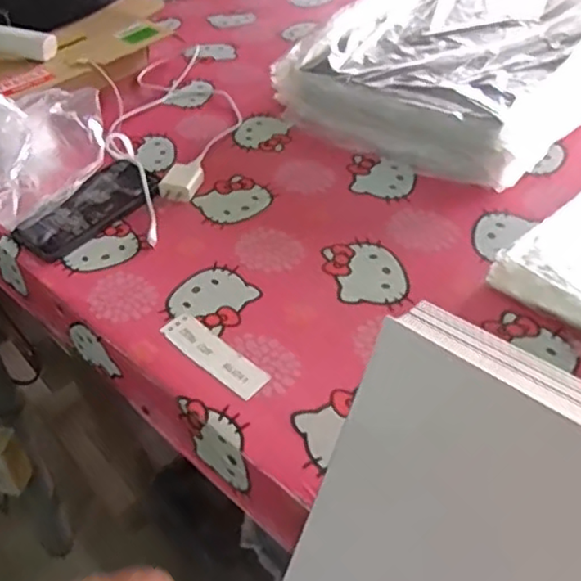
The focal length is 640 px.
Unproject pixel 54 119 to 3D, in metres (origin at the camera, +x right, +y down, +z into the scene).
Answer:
(-0.266, -0.193, 0.683)

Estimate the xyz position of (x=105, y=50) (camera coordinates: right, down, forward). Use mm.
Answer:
(-250, -327, 829)

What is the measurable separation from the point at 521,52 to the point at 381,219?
0.880ft

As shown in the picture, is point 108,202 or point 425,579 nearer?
point 425,579

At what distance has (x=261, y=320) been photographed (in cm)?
56.6

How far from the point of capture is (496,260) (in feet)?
1.945

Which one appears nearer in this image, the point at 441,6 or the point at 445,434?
the point at 445,434

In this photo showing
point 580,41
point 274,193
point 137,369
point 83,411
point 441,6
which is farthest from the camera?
point 83,411

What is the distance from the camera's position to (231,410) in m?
0.495

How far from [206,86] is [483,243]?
0.450 meters

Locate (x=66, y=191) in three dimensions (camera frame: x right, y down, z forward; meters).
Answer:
(-0.245, -0.109, 0.667)

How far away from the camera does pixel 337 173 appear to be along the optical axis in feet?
2.364

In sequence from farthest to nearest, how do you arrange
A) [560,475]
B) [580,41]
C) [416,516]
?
[580,41]
[416,516]
[560,475]

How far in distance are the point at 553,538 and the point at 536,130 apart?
0.486 metres

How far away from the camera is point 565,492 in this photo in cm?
31.9

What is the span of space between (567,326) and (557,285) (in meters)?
0.035

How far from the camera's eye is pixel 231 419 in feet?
1.613

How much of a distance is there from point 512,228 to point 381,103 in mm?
192

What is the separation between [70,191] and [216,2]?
61.6 centimetres

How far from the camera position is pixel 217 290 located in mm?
590

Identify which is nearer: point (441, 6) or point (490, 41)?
point (490, 41)

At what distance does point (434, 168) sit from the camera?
0.699 meters

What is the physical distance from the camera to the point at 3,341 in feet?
4.533
